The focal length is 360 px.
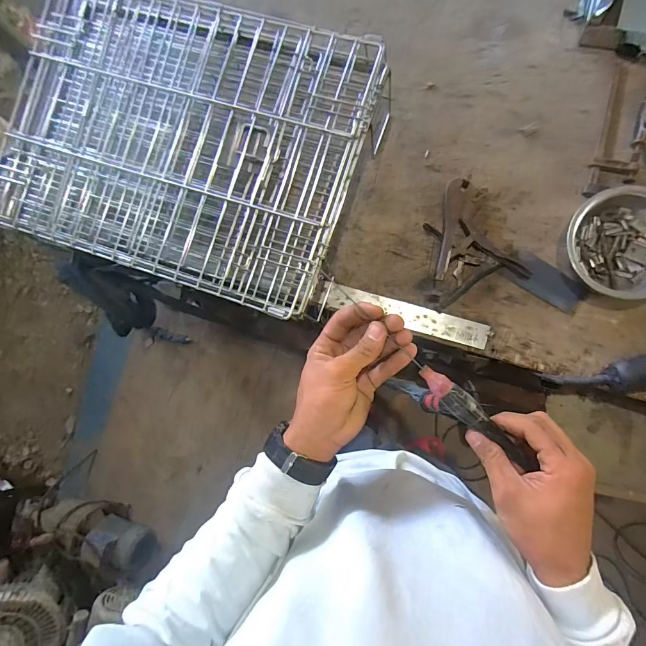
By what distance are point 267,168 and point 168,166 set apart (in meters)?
0.179

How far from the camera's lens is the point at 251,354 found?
159.7 centimetres

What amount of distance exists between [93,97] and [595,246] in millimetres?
942

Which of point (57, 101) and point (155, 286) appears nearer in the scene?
point (57, 101)

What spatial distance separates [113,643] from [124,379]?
1.343 meters

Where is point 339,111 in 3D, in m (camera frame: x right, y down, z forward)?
(0.031, -0.341, 0.607)

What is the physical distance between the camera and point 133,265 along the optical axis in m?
0.638

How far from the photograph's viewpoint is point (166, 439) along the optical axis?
60.51 inches

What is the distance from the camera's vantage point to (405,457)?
0.432 m

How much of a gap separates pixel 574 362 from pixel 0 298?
2.544 meters

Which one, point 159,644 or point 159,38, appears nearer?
point 159,644

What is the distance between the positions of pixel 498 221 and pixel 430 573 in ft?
1.959

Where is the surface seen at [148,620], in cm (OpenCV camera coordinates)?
(-14.4, 24.9, 29.6)

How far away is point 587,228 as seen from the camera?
0.603 meters

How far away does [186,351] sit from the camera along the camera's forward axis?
5.011 ft

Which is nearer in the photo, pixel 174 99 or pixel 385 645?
pixel 385 645

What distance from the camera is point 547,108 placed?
65.4 cm

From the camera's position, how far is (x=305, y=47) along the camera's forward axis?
0.618 m

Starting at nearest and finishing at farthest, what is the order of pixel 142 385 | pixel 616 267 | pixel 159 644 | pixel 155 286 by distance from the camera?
pixel 159 644, pixel 616 267, pixel 155 286, pixel 142 385

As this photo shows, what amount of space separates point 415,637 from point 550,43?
875mm

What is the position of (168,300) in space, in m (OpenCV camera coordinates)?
(-0.568, -0.076, 1.404)

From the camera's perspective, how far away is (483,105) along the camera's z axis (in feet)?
2.348

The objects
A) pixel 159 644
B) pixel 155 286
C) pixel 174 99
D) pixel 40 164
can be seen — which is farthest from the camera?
pixel 155 286
